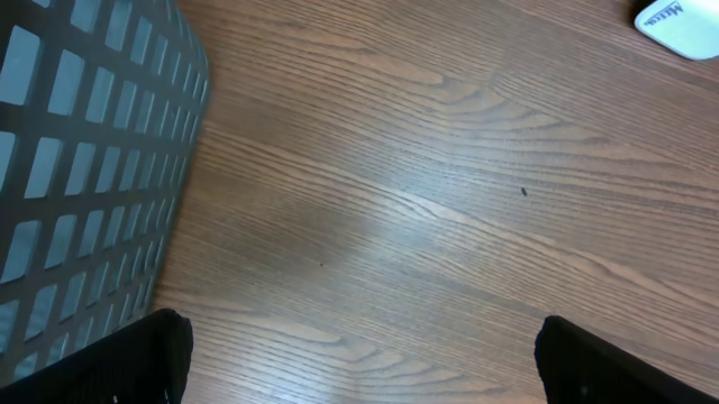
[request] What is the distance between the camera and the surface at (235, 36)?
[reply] I'd say 358 millimetres.
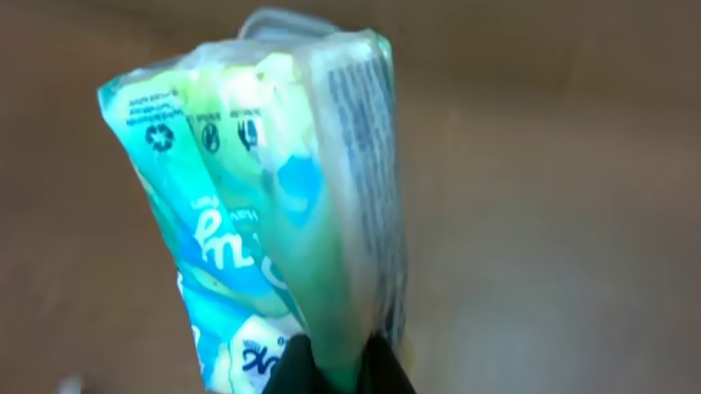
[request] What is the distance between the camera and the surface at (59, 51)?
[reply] I'd say 488 millimetres.
